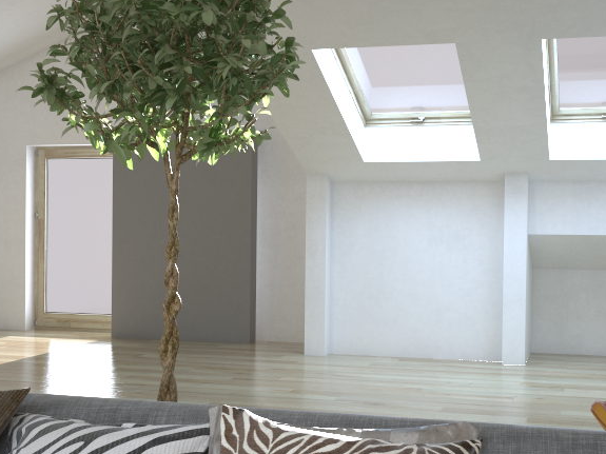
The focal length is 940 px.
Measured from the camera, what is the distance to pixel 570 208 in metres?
8.34

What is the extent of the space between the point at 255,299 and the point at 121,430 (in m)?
7.79

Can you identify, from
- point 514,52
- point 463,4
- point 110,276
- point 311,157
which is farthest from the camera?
point 110,276

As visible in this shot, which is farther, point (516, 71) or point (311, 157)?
point (311, 157)

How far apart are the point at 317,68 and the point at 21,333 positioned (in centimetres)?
534

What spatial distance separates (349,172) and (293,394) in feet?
9.13

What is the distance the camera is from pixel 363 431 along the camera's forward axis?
2021 millimetres

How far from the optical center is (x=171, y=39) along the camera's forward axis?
249cm

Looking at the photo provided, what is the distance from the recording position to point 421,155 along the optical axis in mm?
8348

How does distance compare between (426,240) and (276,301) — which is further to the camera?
(276,301)

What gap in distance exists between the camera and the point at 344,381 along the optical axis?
7206 millimetres

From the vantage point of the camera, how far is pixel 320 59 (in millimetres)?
7106

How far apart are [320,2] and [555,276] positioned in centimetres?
423

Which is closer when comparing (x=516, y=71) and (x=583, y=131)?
(x=516, y=71)

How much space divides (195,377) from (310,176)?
96.0 inches

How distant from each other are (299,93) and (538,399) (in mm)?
2990

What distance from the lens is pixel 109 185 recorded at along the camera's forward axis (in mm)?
10864

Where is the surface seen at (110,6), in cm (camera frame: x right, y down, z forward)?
(-54, -62, 267)

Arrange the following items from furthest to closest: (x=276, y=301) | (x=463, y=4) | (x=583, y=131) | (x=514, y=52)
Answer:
(x=276, y=301) → (x=583, y=131) → (x=514, y=52) → (x=463, y=4)

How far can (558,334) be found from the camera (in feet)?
30.1

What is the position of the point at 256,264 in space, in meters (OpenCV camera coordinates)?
(-0.50, 0.41, 10.10)

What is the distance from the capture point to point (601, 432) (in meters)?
2.04

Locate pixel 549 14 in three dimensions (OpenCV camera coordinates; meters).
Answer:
(1.61, -1.39, 6.11)
